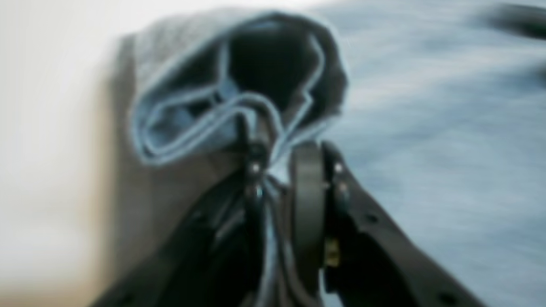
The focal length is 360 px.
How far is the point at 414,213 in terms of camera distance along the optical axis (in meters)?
0.164

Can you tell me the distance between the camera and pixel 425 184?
0.553 ft

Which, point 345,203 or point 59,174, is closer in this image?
point 345,203

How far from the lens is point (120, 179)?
19.3cm

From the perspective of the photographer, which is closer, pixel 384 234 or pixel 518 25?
pixel 384 234

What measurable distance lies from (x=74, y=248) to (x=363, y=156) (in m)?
0.155

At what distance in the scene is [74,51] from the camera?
215 mm

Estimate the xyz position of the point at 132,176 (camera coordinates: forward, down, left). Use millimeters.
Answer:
(193, 13, 74)

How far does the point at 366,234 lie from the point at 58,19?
0.226 m

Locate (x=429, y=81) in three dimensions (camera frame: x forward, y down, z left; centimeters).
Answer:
(18.1, -3.6, -8.0)

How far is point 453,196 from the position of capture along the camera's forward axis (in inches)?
6.52

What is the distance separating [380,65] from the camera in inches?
7.25

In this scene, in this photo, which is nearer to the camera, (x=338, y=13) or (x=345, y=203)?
(x=345, y=203)

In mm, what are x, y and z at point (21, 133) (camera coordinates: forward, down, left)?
(204, -10, 138)

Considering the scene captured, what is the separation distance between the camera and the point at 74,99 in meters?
0.207

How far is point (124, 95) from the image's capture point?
0.205 meters

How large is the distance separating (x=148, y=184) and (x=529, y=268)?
193 millimetres

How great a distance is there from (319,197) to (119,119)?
14.6cm

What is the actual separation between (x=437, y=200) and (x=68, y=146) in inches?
7.68

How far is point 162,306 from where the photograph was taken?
0.061 metres

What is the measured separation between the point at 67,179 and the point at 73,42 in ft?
0.265
